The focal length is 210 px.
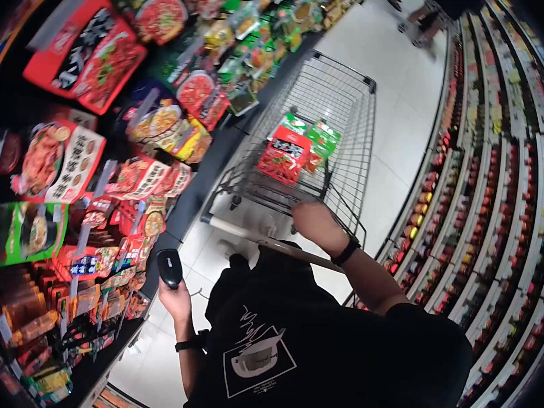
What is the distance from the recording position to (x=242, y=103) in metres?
1.106

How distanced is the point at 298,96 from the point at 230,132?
0.546m

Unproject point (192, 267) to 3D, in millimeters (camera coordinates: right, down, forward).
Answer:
(-604, 484, 1459)

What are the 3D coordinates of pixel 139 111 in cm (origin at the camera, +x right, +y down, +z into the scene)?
(-29.6, -20.8, 36.6)

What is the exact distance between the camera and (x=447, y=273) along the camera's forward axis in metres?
0.891

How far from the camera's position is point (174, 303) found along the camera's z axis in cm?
44.7

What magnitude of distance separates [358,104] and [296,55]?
0.676m

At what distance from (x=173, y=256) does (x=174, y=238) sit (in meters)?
0.980

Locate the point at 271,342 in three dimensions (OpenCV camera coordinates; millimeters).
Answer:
(0, 202, 258)

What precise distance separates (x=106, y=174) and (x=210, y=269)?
1230 millimetres

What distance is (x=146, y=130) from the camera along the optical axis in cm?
52.5

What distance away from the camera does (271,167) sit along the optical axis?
3.437 feet

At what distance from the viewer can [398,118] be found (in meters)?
1.642

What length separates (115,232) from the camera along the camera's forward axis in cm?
69.0

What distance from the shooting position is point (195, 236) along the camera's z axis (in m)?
1.413

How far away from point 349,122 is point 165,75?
91.1 cm

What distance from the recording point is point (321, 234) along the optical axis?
0.467 meters
